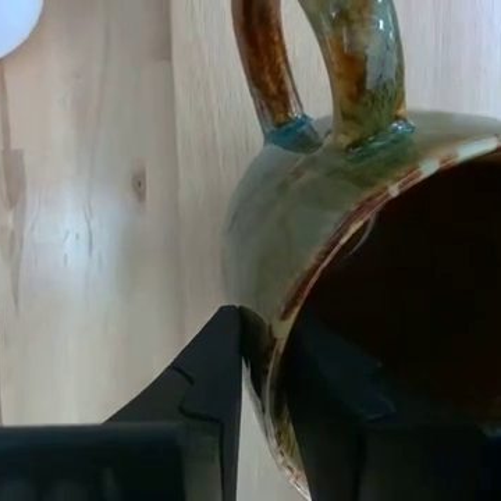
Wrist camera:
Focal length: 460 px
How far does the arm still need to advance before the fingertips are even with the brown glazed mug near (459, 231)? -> 3.8 cm
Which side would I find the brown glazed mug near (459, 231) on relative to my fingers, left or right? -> Right
